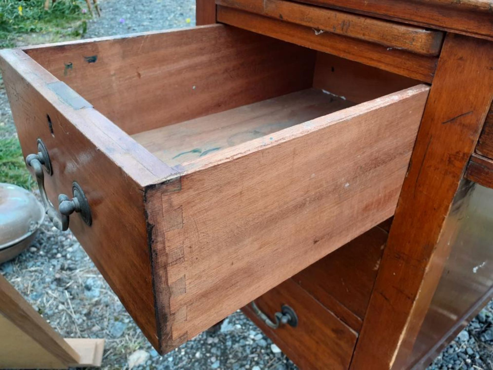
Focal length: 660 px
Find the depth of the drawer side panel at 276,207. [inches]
23.0 inches
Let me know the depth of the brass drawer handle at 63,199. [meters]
0.614 meters
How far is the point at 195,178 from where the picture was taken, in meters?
0.516 meters
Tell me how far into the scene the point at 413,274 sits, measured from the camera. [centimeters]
78.9 centimeters
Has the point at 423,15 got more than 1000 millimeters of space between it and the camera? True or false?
False
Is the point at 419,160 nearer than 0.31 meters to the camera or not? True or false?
False
